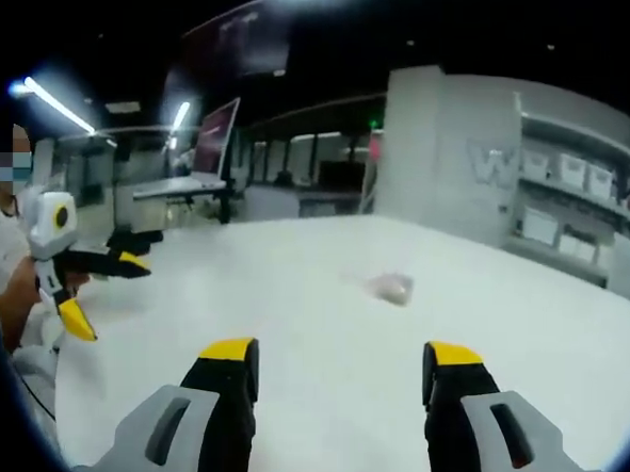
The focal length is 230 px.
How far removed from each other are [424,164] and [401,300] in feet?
9.087

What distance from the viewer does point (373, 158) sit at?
297.9cm

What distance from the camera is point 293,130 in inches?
164.90

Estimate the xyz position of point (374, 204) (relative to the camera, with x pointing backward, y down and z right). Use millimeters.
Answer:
(-3066, -450, 833)

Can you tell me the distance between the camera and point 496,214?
3.317 ft

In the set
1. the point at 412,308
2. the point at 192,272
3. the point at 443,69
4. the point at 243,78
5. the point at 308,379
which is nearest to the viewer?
the point at 308,379

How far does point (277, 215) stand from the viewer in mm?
2542

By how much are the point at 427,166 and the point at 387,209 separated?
81.1 cm

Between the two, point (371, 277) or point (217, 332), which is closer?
point (217, 332)

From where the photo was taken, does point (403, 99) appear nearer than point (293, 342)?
No

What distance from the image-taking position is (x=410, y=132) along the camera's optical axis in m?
2.577

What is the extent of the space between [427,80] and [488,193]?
1745 millimetres

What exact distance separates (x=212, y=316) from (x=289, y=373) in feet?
0.409

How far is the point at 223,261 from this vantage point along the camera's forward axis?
41.2 centimetres

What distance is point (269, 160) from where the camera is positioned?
4635 mm

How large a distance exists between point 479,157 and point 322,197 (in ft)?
6.905

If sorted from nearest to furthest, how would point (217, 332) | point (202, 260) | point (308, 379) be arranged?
point (308, 379), point (217, 332), point (202, 260)

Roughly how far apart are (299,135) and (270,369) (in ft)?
14.673

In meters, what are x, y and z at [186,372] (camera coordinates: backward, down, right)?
(-0.156, 0.125, -0.124)

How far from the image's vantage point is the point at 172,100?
61.1 centimetres

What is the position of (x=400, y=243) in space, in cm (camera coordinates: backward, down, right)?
(-67.4, 2.4, 26.7)

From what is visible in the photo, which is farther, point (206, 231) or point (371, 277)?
point (206, 231)

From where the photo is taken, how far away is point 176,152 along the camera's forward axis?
3623 millimetres
